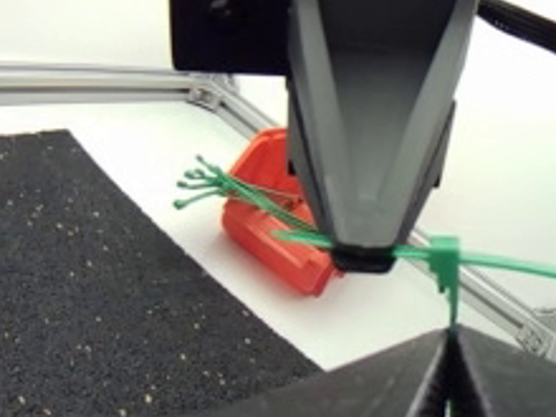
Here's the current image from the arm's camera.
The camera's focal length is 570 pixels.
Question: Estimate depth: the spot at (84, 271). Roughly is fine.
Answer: 466 millimeters.

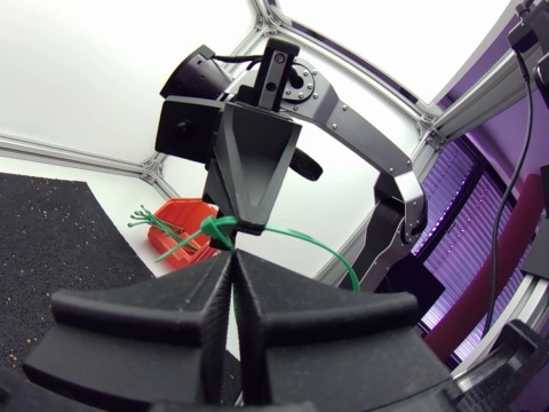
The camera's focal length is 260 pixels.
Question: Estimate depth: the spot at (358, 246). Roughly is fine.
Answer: 756 millimeters.

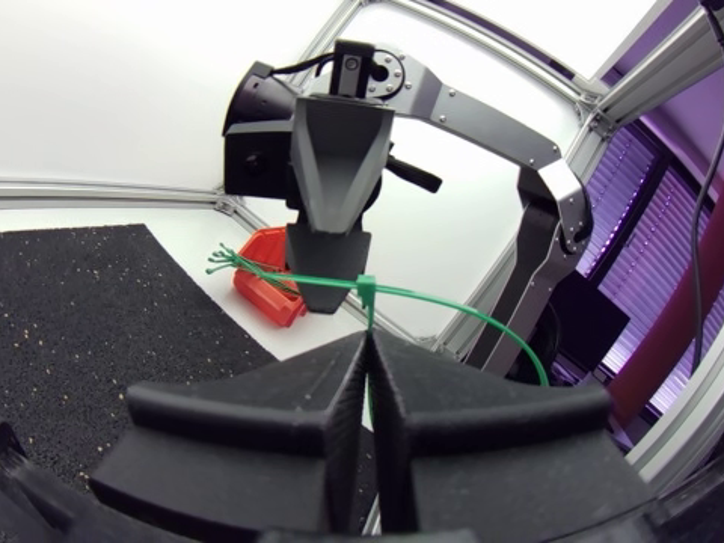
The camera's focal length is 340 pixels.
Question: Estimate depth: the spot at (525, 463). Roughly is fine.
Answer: 34 millimeters.

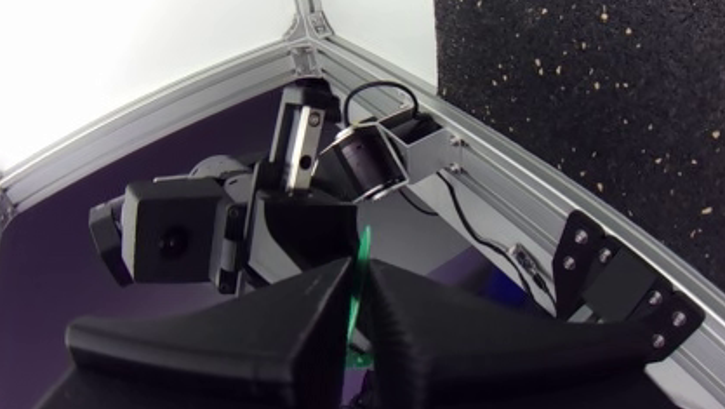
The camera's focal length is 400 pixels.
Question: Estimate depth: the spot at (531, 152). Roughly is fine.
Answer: 365 millimeters.

